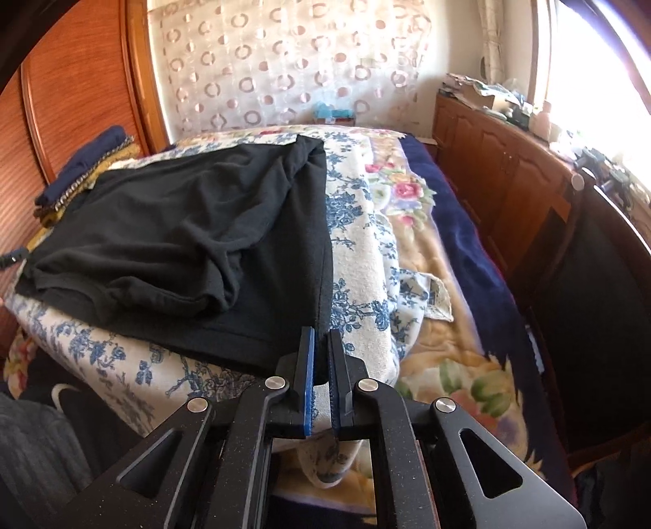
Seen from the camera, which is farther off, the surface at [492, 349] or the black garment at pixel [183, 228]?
surface at [492, 349]
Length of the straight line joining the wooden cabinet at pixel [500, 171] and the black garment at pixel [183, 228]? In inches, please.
55.5
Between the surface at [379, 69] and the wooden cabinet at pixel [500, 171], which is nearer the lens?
wooden cabinet at pixel [500, 171]
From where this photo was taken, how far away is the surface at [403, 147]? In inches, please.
42.7
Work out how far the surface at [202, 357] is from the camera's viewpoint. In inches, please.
5.3
